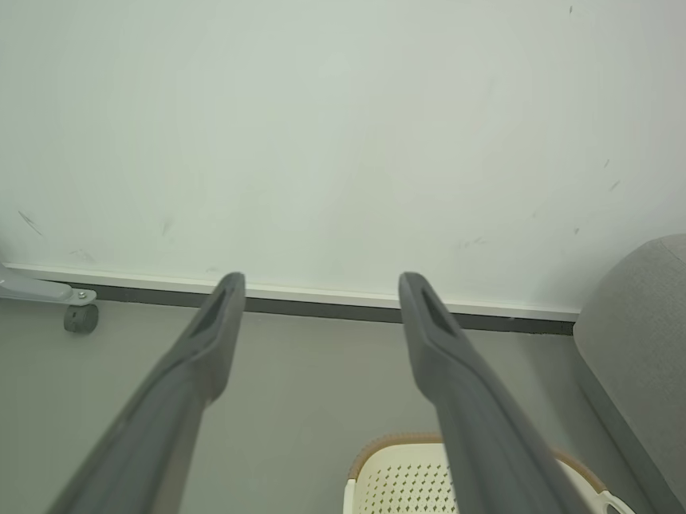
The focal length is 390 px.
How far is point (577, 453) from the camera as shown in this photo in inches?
24.48

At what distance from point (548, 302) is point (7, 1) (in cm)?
105.4

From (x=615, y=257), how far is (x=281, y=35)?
0.721 metres

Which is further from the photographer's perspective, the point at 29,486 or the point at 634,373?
the point at 634,373

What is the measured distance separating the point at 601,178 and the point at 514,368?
37.8 centimetres

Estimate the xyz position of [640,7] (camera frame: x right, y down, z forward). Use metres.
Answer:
(0.417, -0.351, 0.550)

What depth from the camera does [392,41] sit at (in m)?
0.559

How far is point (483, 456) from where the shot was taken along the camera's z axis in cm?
6.7

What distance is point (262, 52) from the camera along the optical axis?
558mm

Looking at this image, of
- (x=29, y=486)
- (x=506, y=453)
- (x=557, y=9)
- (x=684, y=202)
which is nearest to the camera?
(x=506, y=453)

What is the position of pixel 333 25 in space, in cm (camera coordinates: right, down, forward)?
(-1.4, -32.4, 54.6)

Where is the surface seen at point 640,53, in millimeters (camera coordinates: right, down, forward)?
(439, -300, 581)

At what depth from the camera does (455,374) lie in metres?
0.082

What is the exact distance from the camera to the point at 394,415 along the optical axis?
25.36 inches

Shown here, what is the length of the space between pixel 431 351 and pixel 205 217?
0.655 metres

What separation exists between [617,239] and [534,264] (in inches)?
6.07

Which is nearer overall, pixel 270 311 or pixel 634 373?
pixel 634 373

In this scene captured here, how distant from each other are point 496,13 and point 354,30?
0.197m

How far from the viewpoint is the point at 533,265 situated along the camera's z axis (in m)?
0.764

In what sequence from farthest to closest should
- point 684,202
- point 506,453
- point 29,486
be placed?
1. point 684,202
2. point 29,486
3. point 506,453

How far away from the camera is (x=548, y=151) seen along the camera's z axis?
652 millimetres

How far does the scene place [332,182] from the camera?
0.660 metres

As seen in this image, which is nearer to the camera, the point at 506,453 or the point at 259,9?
the point at 506,453
